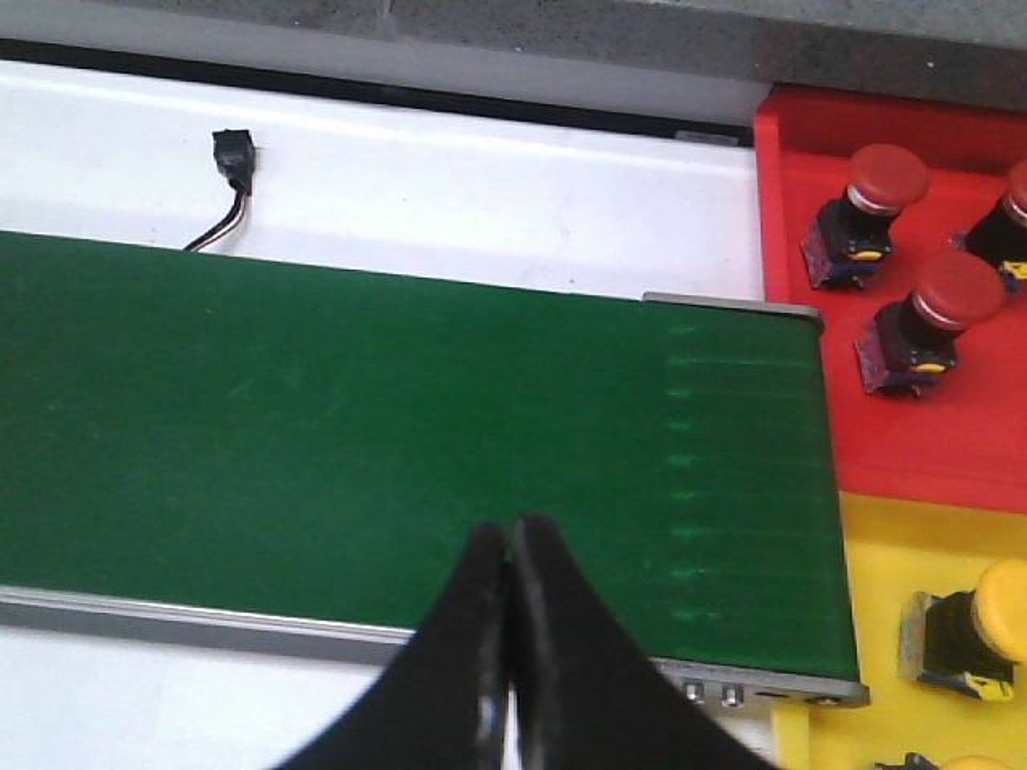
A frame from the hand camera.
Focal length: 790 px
Measured from the camera, the closer of the green conveyor belt at (236, 433) and the red tray at (950, 445) is the green conveyor belt.
The true width of the red button at (886, 172) is 3.4 cm.
Between the yellow button at (1000, 600) and the red button at (886, 172), the one more in the foreground is the yellow button.
